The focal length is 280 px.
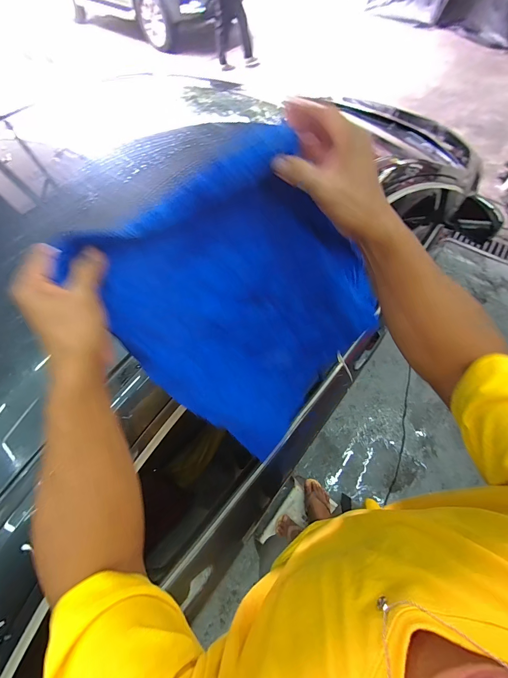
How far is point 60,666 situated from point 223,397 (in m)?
0.27

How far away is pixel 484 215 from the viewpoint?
1206 mm

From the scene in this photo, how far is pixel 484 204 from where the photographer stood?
1.22 meters

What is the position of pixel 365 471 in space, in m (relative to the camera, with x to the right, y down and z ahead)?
(0.696, 0.829, 1.739)

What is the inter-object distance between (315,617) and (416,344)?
0.28 m

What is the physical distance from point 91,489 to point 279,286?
315 millimetres

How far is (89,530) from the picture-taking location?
0.26 meters

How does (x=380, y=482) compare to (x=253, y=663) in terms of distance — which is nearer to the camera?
(x=253, y=663)

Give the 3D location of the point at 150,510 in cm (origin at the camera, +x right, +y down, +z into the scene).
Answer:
(-34.6, 57.6, 93.1)

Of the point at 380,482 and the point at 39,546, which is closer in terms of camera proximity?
the point at 39,546

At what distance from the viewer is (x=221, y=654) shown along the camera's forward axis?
9.15 inches

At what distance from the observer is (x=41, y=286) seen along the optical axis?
10.37 inches

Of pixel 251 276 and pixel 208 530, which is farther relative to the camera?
pixel 208 530

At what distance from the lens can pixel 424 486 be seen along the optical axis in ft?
5.51

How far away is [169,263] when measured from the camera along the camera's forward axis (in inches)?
12.49

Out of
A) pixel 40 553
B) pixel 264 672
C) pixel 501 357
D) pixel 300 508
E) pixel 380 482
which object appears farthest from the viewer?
pixel 380 482

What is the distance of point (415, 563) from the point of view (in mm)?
215

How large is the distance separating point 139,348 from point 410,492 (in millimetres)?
1941

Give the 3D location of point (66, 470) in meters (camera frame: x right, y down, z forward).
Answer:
(-0.169, 0.119, 0.251)

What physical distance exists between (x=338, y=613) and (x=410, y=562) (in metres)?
0.07

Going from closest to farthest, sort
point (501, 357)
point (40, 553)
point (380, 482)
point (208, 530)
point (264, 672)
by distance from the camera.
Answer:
point (264, 672) → point (40, 553) → point (501, 357) → point (208, 530) → point (380, 482)

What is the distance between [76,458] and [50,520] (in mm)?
54

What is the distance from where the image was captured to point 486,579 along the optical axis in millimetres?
182
